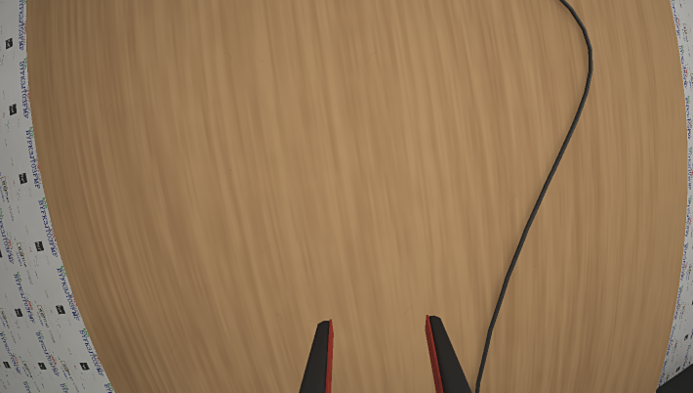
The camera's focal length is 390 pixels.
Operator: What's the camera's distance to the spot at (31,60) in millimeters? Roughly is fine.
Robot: about 192 mm
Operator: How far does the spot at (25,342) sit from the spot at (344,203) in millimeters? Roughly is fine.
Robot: about 1326 mm
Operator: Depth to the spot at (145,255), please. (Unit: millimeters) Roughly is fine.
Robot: about 225 mm
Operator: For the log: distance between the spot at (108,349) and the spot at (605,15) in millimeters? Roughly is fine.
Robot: about 452 mm
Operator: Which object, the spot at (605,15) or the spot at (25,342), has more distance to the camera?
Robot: the spot at (25,342)
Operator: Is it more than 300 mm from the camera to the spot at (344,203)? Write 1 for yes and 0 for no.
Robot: 0
